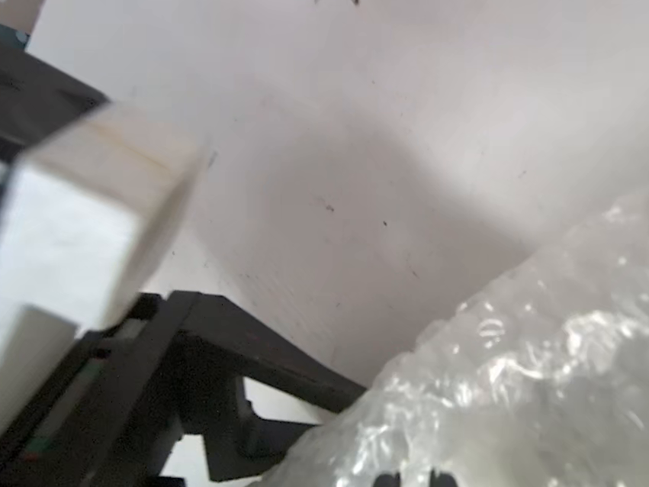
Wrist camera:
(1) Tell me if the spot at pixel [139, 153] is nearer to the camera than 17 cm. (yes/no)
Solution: yes
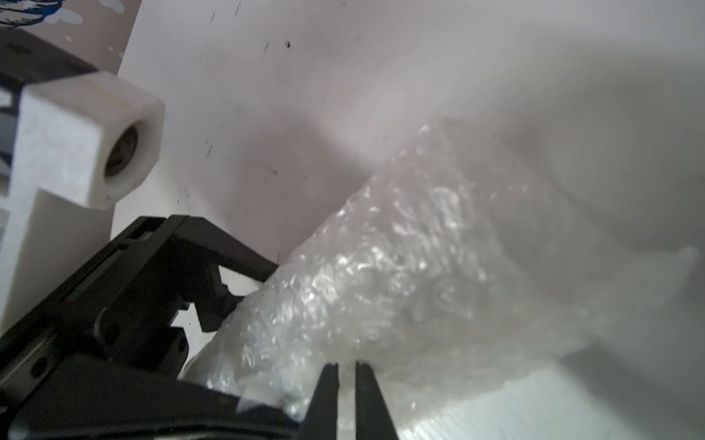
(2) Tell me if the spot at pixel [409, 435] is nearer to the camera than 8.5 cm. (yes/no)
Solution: no
